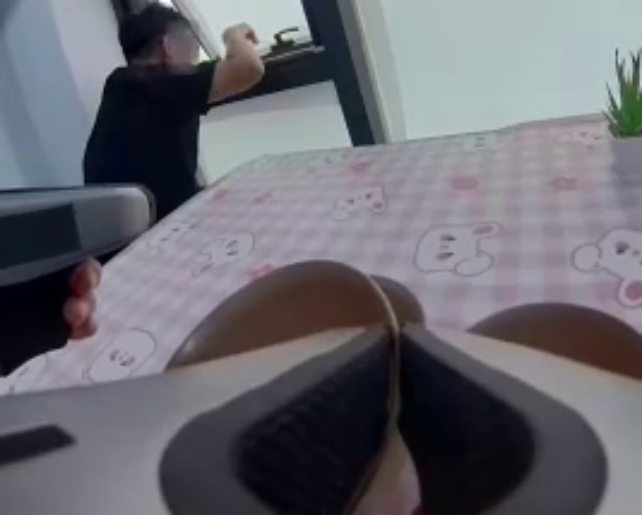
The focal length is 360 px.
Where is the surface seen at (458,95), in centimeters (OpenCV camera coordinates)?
(37.4, -43.9, 88.0)

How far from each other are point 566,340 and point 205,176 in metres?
1.606

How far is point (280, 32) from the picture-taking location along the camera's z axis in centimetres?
118.3

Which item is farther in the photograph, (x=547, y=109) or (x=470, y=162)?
(x=547, y=109)

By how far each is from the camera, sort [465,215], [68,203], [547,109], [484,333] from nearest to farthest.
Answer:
[68,203] → [484,333] → [465,215] → [547,109]

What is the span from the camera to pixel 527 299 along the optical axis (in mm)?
259

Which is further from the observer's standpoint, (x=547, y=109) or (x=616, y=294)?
(x=547, y=109)

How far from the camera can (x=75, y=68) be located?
1.137 metres

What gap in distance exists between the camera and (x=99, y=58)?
1.191 m

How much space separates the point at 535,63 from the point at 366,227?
0.711m

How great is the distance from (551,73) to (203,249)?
2.893 feet

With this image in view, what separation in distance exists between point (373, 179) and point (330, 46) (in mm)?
554

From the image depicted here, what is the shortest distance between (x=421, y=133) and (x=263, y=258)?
766 mm

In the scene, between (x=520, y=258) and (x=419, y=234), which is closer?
(x=520, y=258)

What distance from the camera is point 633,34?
21.40 inches

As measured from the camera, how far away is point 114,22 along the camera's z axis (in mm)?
1183

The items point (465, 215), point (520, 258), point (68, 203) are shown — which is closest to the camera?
point (68, 203)

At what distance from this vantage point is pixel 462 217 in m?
0.376

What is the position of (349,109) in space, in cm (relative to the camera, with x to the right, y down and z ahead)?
(7.2, -41.0, 95.8)

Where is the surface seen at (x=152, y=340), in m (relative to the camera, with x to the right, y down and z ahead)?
(-0.176, 0.091, 0.390)

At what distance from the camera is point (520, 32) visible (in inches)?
26.98

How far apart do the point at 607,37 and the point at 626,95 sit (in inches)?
22.81

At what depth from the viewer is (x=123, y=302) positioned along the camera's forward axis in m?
0.474
